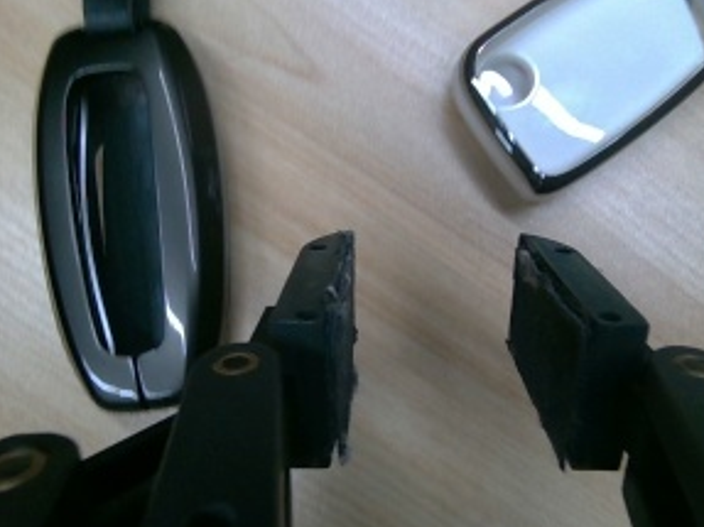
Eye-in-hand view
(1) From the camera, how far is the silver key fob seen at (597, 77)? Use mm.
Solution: Approximately 120mm.
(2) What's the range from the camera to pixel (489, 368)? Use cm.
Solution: It's about 12.9cm away.
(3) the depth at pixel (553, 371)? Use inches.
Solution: It's 3.2in away.
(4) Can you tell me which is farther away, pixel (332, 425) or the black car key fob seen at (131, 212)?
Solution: My answer is the black car key fob seen at (131, 212).
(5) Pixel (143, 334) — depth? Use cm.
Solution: Roughly 12.3cm.
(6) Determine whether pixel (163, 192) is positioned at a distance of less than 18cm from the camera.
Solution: Yes
